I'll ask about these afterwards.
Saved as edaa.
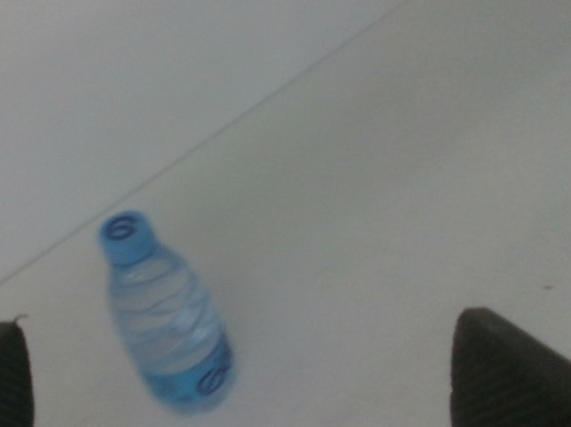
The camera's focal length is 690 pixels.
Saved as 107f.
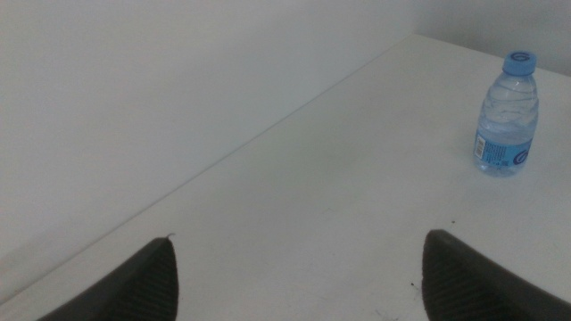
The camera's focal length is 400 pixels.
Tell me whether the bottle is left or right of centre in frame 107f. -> Right
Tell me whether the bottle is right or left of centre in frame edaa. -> Left
